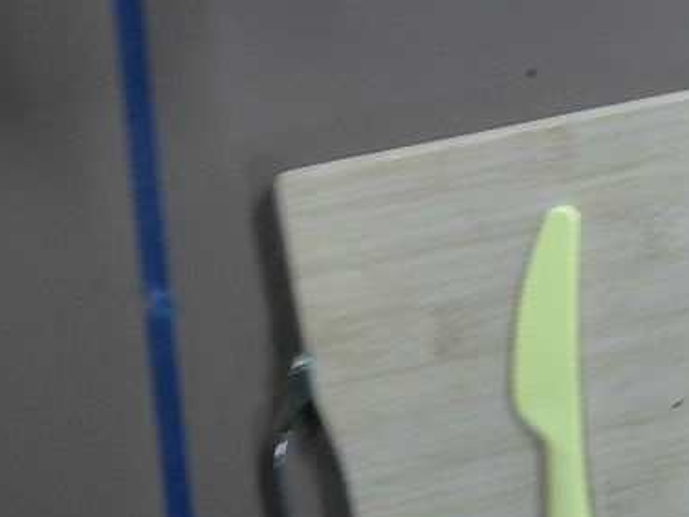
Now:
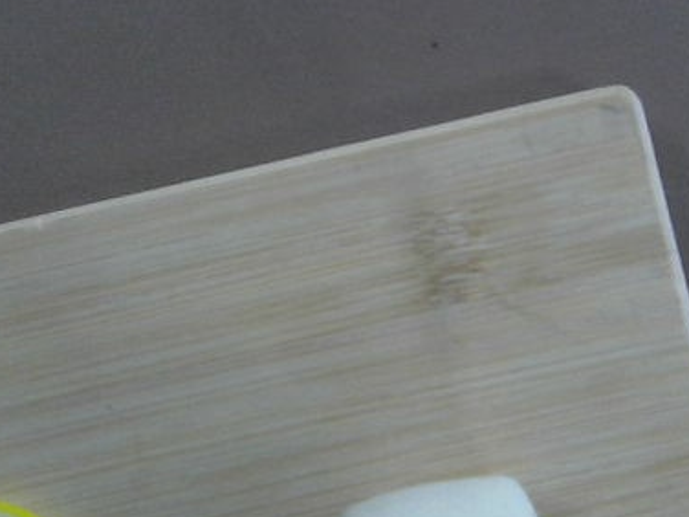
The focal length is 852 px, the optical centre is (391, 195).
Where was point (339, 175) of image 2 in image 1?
out of view
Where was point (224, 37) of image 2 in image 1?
out of view
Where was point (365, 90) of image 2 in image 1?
out of view
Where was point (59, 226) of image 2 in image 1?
out of view
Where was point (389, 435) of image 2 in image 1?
out of view
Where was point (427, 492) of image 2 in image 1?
out of view
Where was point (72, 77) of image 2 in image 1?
out of view
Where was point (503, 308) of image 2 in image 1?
out of view
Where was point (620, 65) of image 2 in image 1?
out of view
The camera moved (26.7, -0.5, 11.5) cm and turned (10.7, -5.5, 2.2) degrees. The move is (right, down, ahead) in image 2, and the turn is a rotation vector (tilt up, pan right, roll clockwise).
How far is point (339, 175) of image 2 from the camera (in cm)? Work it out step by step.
Same point in image 1: out of view, so can't triangulate
Estimated depth ≈ 16.7 cm
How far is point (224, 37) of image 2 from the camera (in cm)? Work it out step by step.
Same point in image 1: out of view, so can't triangulate
Estimated depth ≈ 18.4 cm
